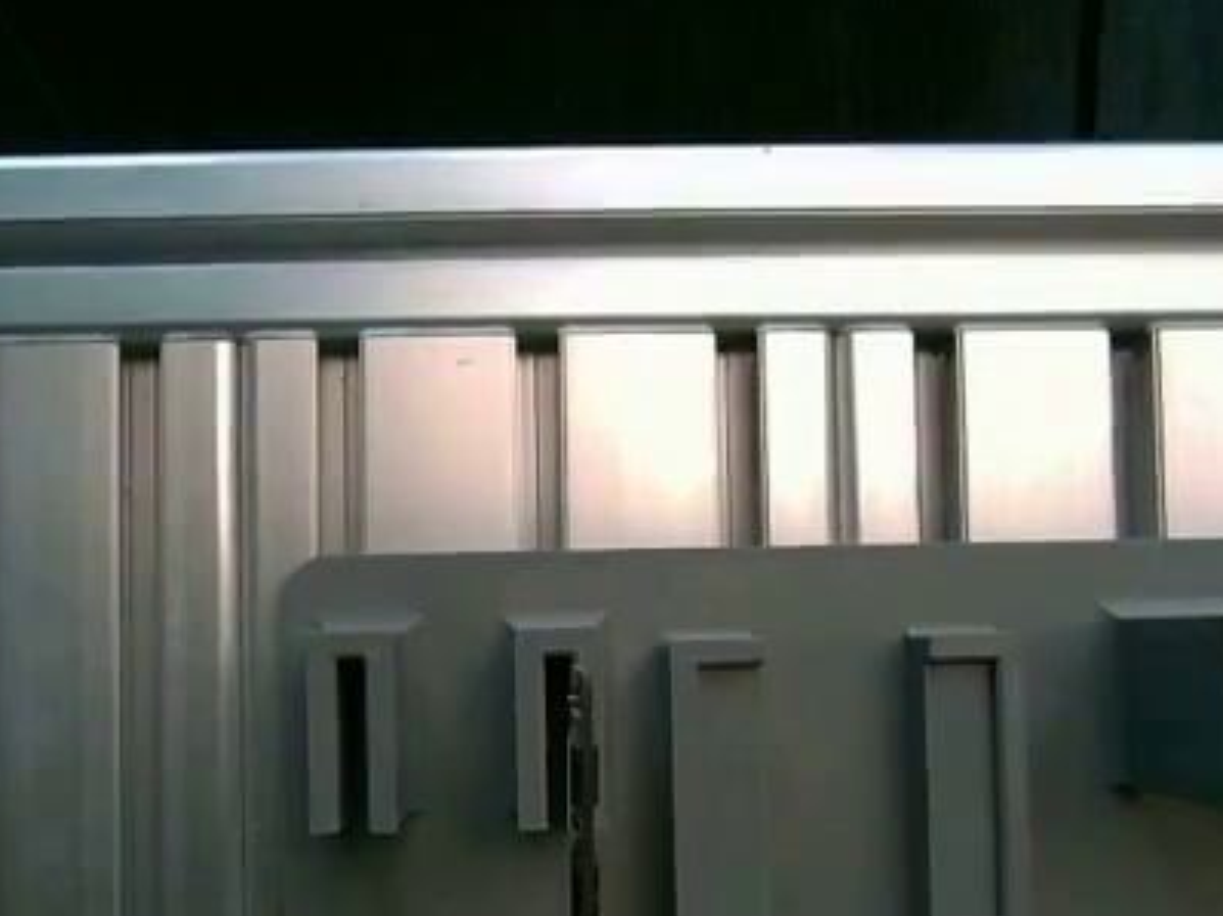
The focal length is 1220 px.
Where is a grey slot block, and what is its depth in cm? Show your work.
Location: (967, 678)
Endpoints: (914, 792), (1028, 789)
Span in pixels = sqrt((1028 - 914)^2 + (792 - 789)^2) = 114 px
Real span: about 2.0 cm
Distance = focal length * real span / span in pixels = 1220 * 2.0 / 114 = 21.4 cm
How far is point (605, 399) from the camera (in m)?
0.240
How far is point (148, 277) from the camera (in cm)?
24.0
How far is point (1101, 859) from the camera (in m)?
0.232
